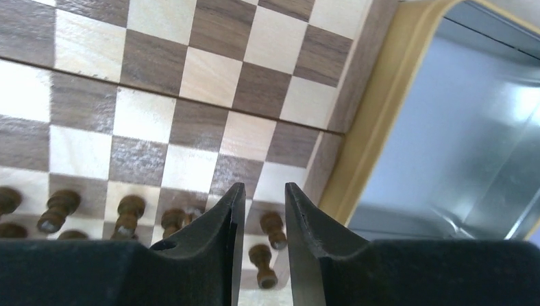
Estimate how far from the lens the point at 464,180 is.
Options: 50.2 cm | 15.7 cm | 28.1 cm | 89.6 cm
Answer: 28.1 cm
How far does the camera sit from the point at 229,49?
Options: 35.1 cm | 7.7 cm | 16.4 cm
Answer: 16.4 cm
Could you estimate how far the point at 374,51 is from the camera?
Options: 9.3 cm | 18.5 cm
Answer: 18.5 cm
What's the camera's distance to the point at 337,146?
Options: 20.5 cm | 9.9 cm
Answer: 20.5 cm
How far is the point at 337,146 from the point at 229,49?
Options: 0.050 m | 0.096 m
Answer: 0.096 m
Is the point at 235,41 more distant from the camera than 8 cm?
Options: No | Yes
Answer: Yes
